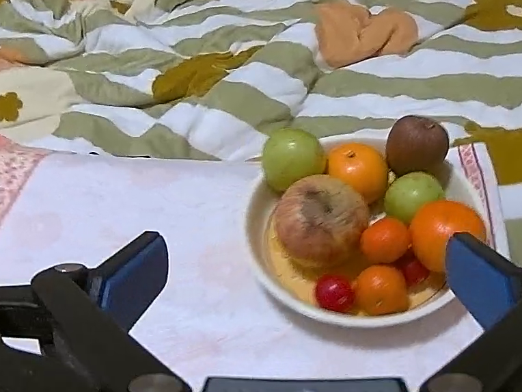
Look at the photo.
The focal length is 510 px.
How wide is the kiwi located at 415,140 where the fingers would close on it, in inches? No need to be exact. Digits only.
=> 2
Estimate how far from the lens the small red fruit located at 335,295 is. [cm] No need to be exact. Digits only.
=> 35
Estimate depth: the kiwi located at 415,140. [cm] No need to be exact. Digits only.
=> 42
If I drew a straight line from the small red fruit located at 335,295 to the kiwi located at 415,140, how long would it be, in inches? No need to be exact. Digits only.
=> 6
